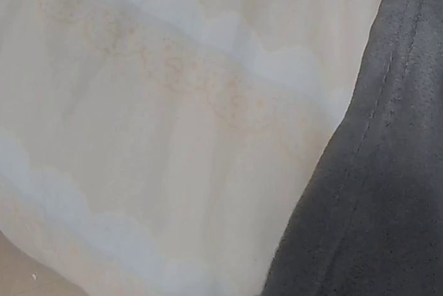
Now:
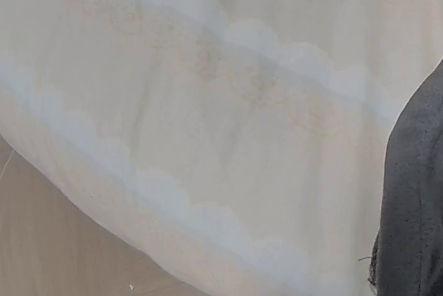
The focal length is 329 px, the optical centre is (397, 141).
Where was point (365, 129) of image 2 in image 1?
[228, 84]
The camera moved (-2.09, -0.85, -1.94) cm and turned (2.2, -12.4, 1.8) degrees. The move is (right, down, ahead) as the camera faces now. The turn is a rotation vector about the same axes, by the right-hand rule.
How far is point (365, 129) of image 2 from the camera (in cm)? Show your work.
In image 1: (228, 84)
Lens distortion: too large to triangulate
Estimated depth ≈ 13.3 cm
